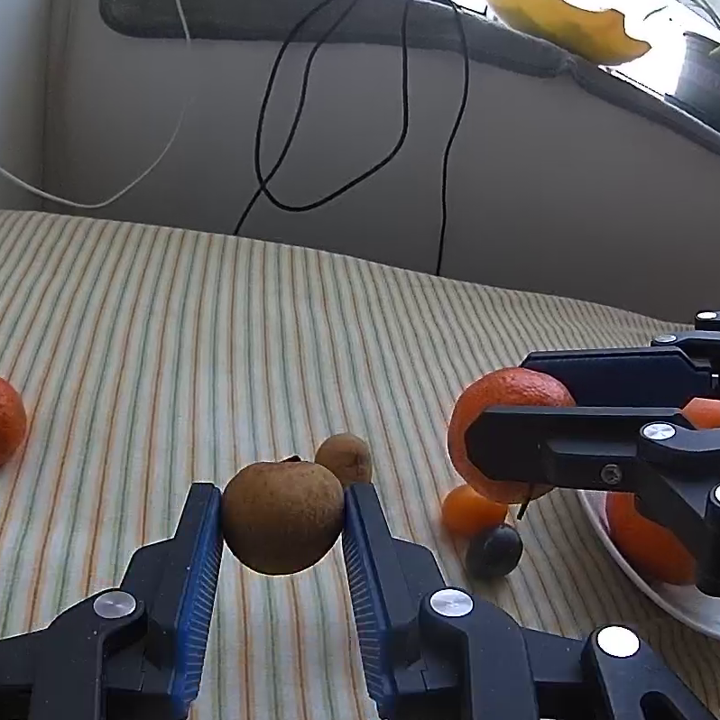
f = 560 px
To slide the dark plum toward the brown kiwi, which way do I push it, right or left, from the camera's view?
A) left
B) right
A)

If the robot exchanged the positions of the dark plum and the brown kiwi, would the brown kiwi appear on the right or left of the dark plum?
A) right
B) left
A)

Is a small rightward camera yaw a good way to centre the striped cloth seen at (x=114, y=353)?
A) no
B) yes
A)

